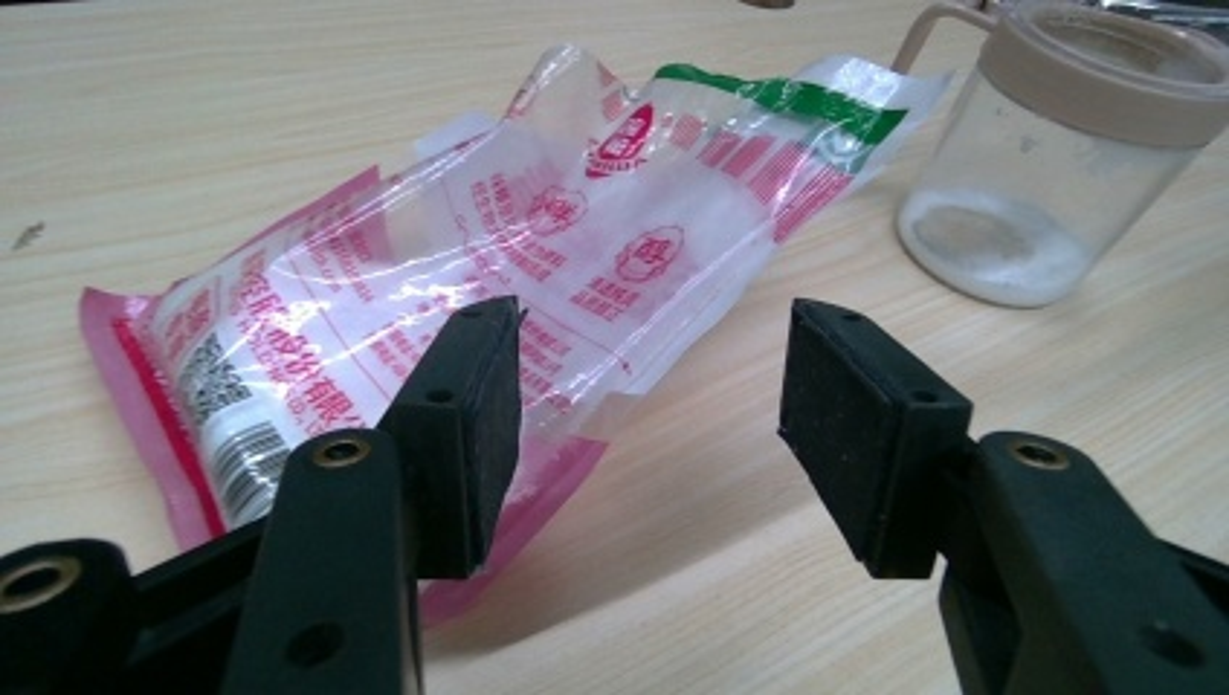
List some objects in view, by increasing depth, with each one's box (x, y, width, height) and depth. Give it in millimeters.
- pink plastic bag: [81, 46, 861, 577]; 176 mm
- clear plastic jar: [899, 0, 330, 307]; 200 mm

